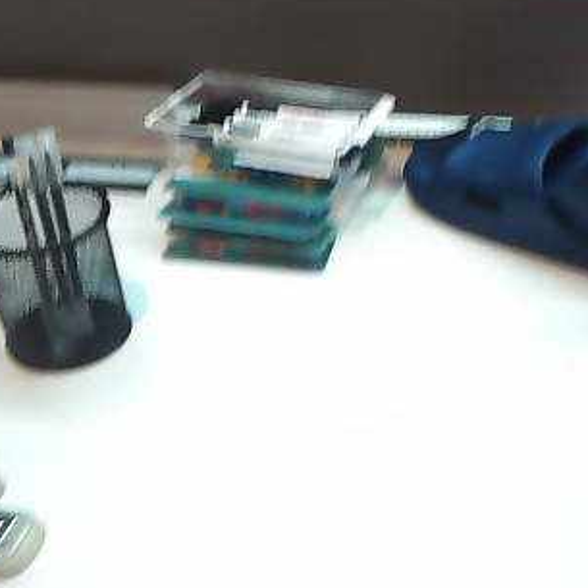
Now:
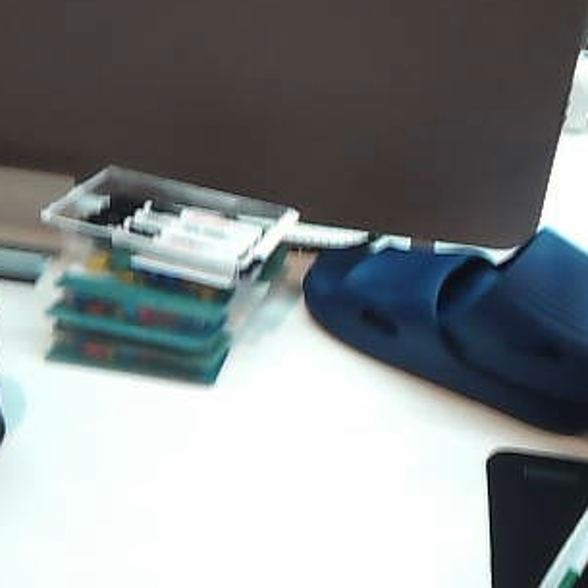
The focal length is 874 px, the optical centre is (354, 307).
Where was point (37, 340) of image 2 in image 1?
[153, 241]
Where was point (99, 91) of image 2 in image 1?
out of view
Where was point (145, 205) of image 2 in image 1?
[242, 104]
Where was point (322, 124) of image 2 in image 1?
[413, 6]
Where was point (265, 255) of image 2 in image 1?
[363, 142]
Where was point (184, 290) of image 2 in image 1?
[287, 183]
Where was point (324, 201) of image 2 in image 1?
[420, 89]
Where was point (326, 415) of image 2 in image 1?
[436, 293]
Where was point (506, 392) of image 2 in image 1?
out of view
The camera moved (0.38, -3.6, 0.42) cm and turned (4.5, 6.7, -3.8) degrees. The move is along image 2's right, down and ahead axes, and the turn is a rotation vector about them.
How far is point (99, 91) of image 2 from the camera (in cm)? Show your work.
Match in image 1: out of view, so can't triangulate
Estimated depth ≈ 76.5 cm
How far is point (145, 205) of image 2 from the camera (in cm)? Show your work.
Match in image 1: (242, 104)
Lens distortion: small
Without the rotation = (242, 104) rotated by (-4.5, -6.7, 3.8) degrees = (150, 161)
Disparity in y = 161 - 205 = -44 px
Pixels from centre = 161 - 307 = -146 px
Depth = (focal length · move down - pixels from centre · move ahead) / disparity = (874 · (-3.6) - (-146) · 0.42) / (-44) = (-3146.4 - (-61.32)) / (-44) = -3085.08 / (-44) = 70.1 cm
